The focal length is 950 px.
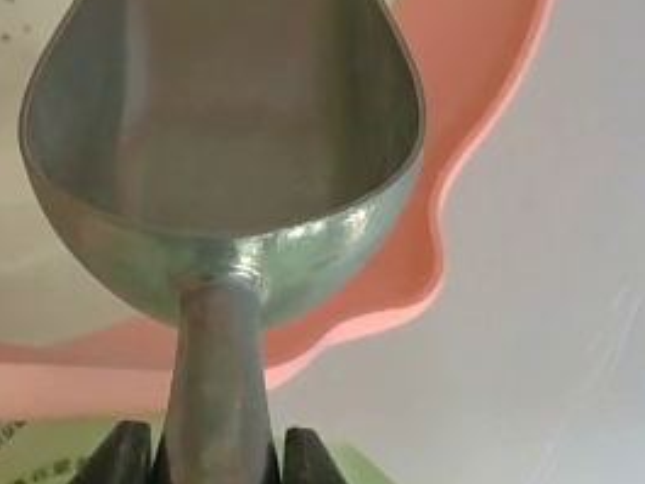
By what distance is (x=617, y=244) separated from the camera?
0.63 meters

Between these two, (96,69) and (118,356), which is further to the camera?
(118,356)

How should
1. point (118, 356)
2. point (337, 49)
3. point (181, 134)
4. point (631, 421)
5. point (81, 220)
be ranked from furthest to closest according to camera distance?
point (631, 421)
point (118, 356)
point (337, 49)
point (181, 134)
point (81, 220)

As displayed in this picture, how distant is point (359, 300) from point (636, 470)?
0.33 meters

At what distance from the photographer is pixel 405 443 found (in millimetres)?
651

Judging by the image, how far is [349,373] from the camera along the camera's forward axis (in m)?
0.66

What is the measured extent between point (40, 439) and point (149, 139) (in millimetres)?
103

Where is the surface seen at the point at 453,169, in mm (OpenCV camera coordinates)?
(53, -29, 394)

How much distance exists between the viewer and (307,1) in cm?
24.4

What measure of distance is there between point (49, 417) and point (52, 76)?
0.08 meters

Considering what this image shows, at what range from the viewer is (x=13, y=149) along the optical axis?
35.0cm

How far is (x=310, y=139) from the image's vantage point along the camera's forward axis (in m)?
0.20

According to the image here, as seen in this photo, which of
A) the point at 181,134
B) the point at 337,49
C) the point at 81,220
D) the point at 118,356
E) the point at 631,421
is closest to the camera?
the point at 81,220

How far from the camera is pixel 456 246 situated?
2.140 feet

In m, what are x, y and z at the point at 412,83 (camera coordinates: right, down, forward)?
(0.018, -0.032, 0.197)

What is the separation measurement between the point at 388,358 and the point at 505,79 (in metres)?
0.31

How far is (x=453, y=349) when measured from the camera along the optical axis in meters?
0.65

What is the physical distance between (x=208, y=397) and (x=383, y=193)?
0.06m

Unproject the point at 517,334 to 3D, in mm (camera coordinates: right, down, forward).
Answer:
(129, 63, 638)

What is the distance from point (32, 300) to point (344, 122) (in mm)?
153

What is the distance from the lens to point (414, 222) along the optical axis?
0.39 metres

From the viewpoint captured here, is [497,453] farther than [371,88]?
Yes

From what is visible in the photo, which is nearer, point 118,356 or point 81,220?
point 81,220
